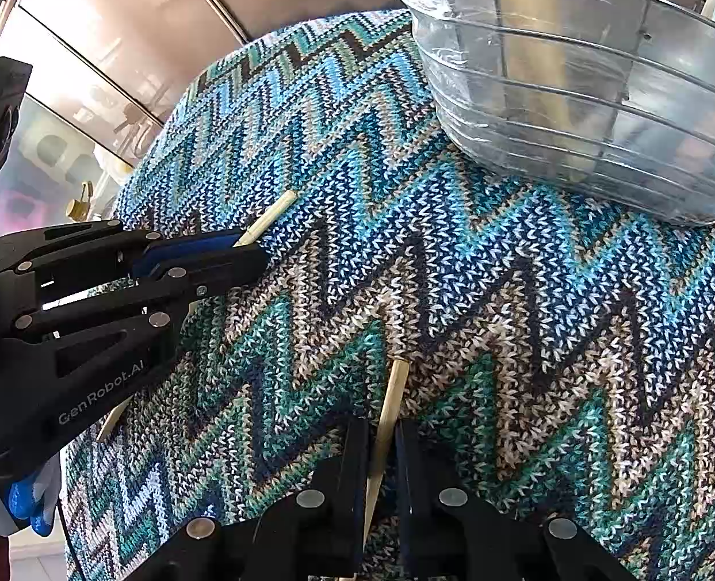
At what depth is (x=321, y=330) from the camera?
0.15 meters

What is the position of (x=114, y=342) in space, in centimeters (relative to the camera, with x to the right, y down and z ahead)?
(-7.7, 1.3, 9.2)

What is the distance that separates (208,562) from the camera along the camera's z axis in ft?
0.18

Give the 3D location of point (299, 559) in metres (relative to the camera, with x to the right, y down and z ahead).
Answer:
(-0.014, 0.057, 0.060)

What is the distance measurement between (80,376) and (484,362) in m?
0.13

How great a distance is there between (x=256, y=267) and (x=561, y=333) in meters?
0.13

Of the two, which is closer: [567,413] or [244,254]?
[567,413]

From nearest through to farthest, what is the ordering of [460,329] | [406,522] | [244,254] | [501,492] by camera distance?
1. [406,522]
2. [501,492]
3. [460,329]
4. [244,254]

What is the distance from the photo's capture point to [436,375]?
129mm

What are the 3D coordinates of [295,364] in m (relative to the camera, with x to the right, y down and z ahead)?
(-0.026, 0.031, 0.148)

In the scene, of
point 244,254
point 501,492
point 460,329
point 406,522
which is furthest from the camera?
point 244,254

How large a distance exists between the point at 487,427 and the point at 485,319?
0.136 feet

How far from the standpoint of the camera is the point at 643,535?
0.245 feet

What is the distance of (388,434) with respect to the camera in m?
0.12

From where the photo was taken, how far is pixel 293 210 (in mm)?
167

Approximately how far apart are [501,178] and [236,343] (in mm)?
140

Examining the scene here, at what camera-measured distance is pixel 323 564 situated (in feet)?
0.20

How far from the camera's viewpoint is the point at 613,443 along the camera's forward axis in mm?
94

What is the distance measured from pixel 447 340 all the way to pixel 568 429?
0.06 meters

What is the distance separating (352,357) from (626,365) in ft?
0.36

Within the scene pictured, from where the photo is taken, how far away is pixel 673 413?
0.285 feet

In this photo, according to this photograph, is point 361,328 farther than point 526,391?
Yes

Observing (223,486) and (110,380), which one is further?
(223,486)
